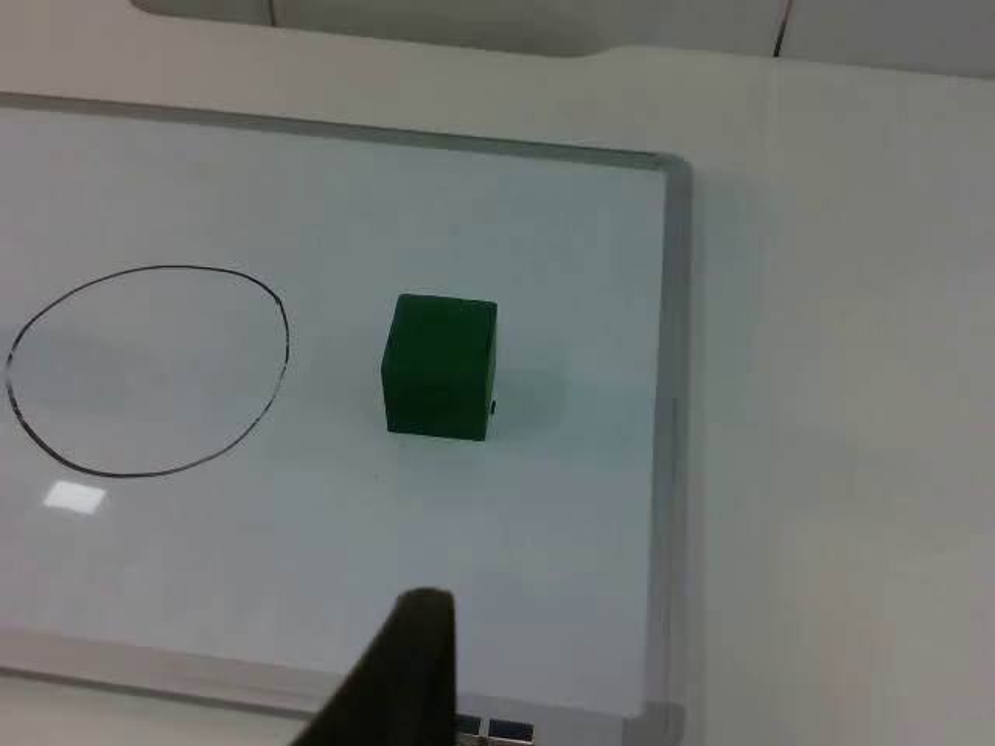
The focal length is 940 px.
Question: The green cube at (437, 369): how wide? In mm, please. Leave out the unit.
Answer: 51

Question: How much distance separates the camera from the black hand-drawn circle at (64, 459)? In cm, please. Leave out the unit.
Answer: 46.0

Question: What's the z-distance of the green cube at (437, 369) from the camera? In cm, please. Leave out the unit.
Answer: 43.1

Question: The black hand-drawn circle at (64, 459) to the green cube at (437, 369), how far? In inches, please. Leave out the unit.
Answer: 7.4

